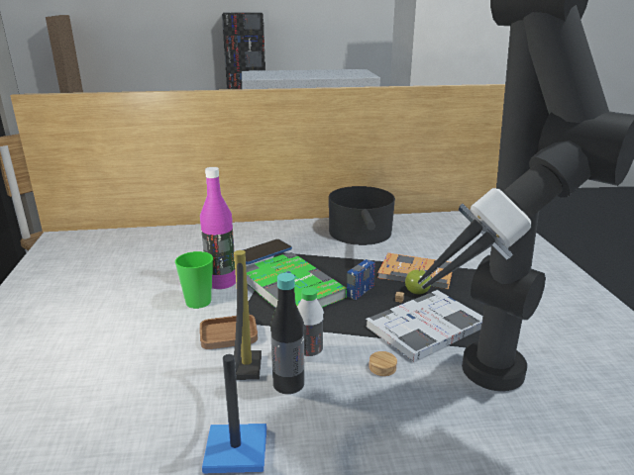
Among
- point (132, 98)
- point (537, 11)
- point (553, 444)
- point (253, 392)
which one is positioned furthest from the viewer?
point (132, 98)

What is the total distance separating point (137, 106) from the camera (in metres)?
1.537

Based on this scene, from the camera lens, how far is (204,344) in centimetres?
109.2

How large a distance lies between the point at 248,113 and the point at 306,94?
0.184 m

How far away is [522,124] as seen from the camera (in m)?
0.769

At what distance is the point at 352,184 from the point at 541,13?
1068 millimetres

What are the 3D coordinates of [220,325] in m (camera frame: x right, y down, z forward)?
(-0.214, 0.194, 1.171)

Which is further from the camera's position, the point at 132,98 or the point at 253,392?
the point at 132,98

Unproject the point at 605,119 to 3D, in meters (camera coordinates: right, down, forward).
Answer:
(0.363, -0.149, 0.665)

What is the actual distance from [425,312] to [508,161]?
476 mm

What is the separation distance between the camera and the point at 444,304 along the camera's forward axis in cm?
121.8

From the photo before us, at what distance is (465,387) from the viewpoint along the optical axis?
99.5 cm

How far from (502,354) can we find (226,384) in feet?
1.683

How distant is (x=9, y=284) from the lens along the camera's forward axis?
4.405 feet

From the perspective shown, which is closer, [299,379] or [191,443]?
[191,443]

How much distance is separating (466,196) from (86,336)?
125.3cm

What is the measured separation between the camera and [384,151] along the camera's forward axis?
1696 millimetres

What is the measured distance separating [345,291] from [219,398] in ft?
1.399

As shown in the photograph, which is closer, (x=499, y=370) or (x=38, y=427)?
(x=38, y=427)

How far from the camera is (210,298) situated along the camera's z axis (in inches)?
49.51

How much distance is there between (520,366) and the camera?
996 mm

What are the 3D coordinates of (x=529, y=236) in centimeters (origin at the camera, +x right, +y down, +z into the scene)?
(34.7, -0.2, 86.5)

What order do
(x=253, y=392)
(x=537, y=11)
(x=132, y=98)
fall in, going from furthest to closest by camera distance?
(x=132, y=98) → (x=253, y=392) → (x=537, y=11)
